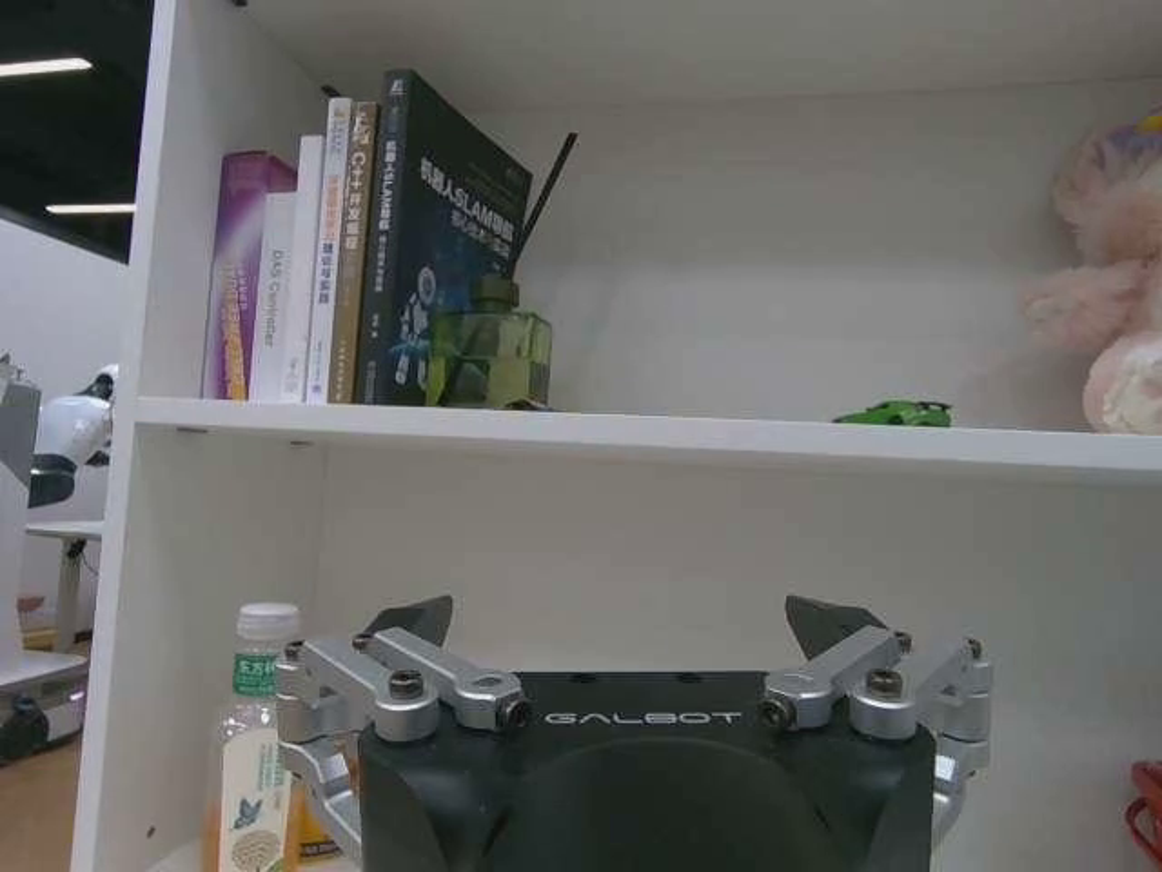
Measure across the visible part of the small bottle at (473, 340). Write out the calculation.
Actual size: about 9.6 cm
Opposite edges: (430, 338), (551, 345)
Apparent size = sqrt((551 - 430)^2 + (345 - 338)^2) = 121 px
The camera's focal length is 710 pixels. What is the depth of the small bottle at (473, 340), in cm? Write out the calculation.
Distance = focal length * actual size / apparent size = 710 * 9.6 / 121 = 56.3 cm
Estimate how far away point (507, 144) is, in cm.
69.4
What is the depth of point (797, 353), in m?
0.623
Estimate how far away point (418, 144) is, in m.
0.528
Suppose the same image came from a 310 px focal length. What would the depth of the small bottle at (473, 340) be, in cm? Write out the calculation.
Distance = focal length * actual size / apparent size = 310 * 9.6 / 121 = 24.6 cm
